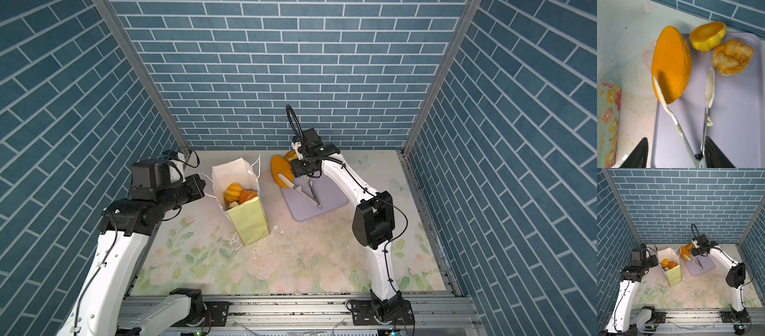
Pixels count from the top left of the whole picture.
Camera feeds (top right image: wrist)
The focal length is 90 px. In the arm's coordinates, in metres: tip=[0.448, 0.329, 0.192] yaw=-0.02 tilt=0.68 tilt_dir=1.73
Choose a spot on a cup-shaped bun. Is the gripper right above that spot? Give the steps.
Cup-shaped bun: at (707, 36)
Where the gripper would land: (682, 120)
Error right in the image ≈ 0.066 m
Error up in the image ≈ 0.185 m
Image right, in the arm's axes = (cos(yaw), sin(yaw)) = (cos(-0.02), sin(-0.02)) = (1.000, -0.020)
Image up, in the arm's axes = (-sin(yaw), cos(yaw)) = (0.020, 1.000)
Move = error right · image right + error up · image up = 0.066 · (1.000, -0.020) + 0.185 · (0.020, 1.000) = (0.070, 0.184) m
New position = tip + move = (0.448, 0.329) + (0.070, 0.184) = (0.518, 0.513) m
Distance to move = √(0.070² + 0.184²) = 0.197 m
Lined up (within 0.02 m)? 0.197 ≥ 0.02, so no
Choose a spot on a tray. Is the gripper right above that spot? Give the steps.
Tray: at (734, 116)
Where the gripper would land: (682, 120)
Error right in the image ≈ 0.132 m
Error up in the image ≈ 0.011 m
Image right, in the arm's axes = (cos(yaw), sin(yaw)) = (cos(-0.02), sin(-0.02)) = (1.000, -0.020)
Image up, in the arm's axes = (-sin(yaw), cos(yaw)) = (0.020, 1.000)
Move = error right · image right + error up · image up = 0.132 · (1.000, -0.020) + 0.011 · (0.020, 1.000) = (0.132, 0.008) m
New position = tip + move = (0.448, 0.329) + (0.132, 0.008) = (0.580, 0.337) m
Distance to move = √(0.132² + 0.008²) = 0.132 m
Lined up (within 0.02 m)? 0.132 ≥ 0.02, so no
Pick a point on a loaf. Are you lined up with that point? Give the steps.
Loaf: at (668, 61)
Where the gripper would land: (682, 120)
Error right in the image ≈ -0.026 m
Error up in the image ≈ 0.133 m
Image right, in the arm's axes = (cos(yaw), sin(yaw)) = (cos(-0.02), sin(-0.02)) = (1.000, -0.020)
Image up, in the arm's axes = (-sin(yaw), cos(yaw)) = (0.020, 1.000)
Move = error right · image right + error up · image up = -0.026 · (1.000, -0.020) + 0.133 · (0.020, 1.000) = (-0.023, 0.134) m
New position = tip + move = (0.448, 0.329) + (-0.023, 0.134) = (0.425, 0.463) m
Distance to move = √((-0.023)² + 0.134²) = 0.136 m
Lined up (within 0.02 m)? 0.136 ≥ 0.02, so no
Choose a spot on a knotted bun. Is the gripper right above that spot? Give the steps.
Knotted bun: at (732, 56)
Where the gripper would land: (682, 120)
Error right in the image ≈ 0.122 m
Error up in the image ≈ 0.140 m
Image right, in the arm's axes = (cos(yaw), sin(yaw)) = (cos(-0.02), sin(-0.02)) = (1.000, -0.020)
Image up, in the arm's axes = (-sin(yaw), cos(yaw)) = (0.020, 1.000)
Move = error right · image right + error up · image up = 0.122 · (1.000, -0.020) + 0.140 · (0.020, 1.000) = (0.125, 0.138) m
New position = tip + move = (0.448, 0.329) + (0.125, 0.138) = (0.573, 0.467) m
Distance to move = √(0.125² + 0.138²) = 0.186 m
Lined up (within 0.02 m)? 0.186 ≥ 0.02, so no
